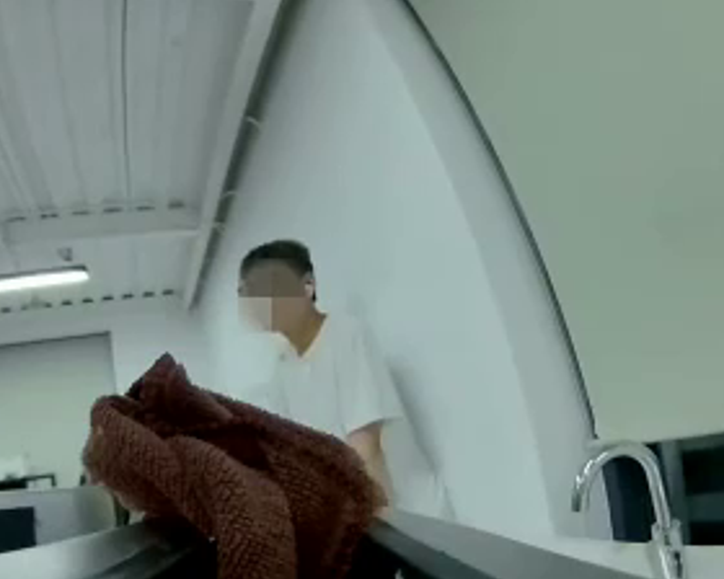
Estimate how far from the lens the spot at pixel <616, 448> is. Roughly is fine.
Around 47 centimeters
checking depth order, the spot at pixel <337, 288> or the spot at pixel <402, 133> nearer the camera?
The spot at pixel <402, 133>
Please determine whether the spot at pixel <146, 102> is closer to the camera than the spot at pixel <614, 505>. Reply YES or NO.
NO
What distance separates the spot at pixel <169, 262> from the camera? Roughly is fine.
Around 352 centimeters
